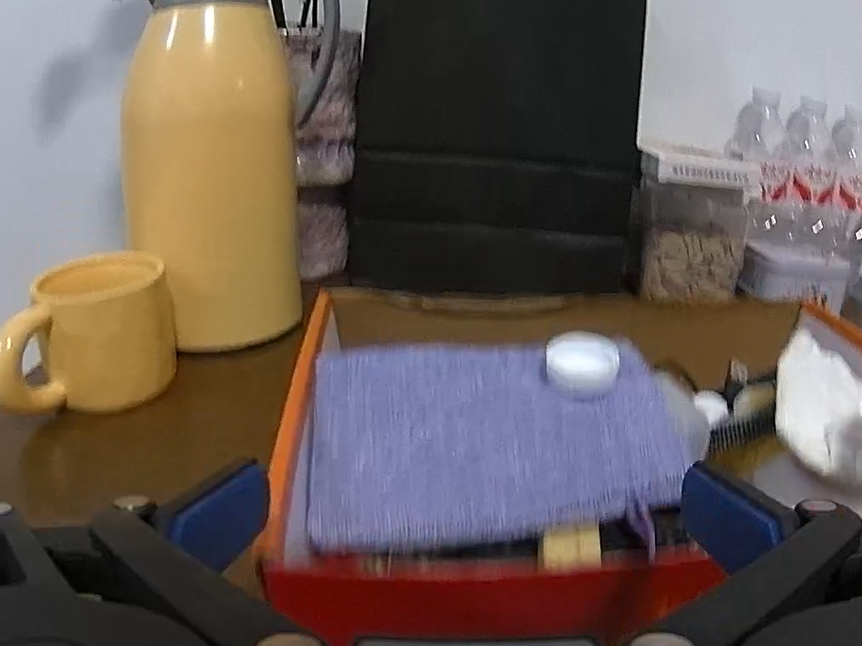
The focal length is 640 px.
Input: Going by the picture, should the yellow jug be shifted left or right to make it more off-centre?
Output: Left.
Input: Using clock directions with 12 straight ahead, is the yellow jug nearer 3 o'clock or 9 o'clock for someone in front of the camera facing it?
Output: 3 o'clock.
